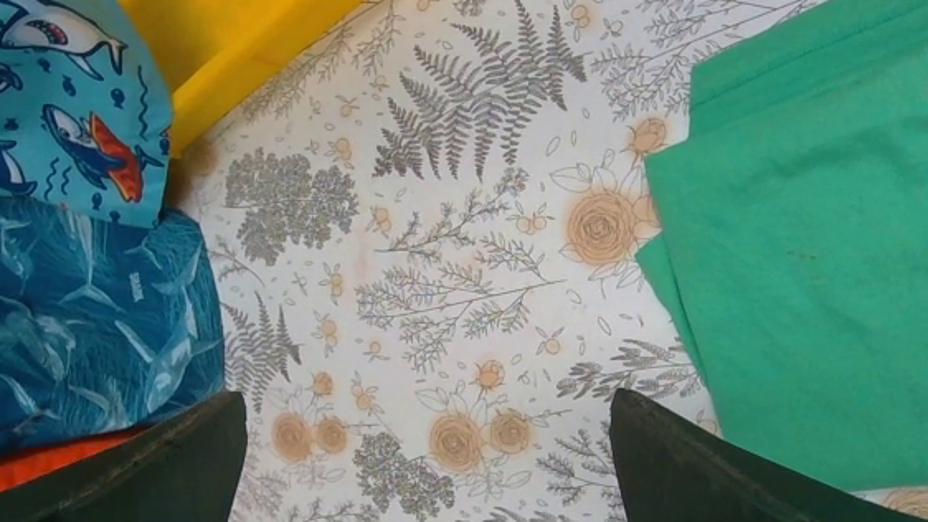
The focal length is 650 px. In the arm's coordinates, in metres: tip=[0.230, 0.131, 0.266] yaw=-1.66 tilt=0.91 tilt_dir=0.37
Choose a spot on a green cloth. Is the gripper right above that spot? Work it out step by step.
Green cloth: pixel (804, 261)
Where the gripper would land: (657, 321)
Offset right in the picture ≈ 0.073 m
Offset up in the picture ≈ 0.034 m
Picture right, in the arm's axes = (cos(yaw), sin(yaw)) = (cos(-1.66), sin(-1.66)) = (-0.089, -0.996)
Picture up, in the arm's axes = (-sin(yaw), cos(yaw)) = (0.996, -0.089)
Move = offset right × picture right + offset up × picture up = 0.073 × (-0.089, -0.996) + 0.034 × (0.996, -0.089) = (0.027, -0.076) m
Target = tip + move = (0.230, 0.131) + (0.027, -0.076) = (0.257, 0.055) m
Length of the move = √(0.027² + (-0.076)²) = 0.081 m
Lined up (within 0.02 m)? 0.081 ≥ 0.02, so no
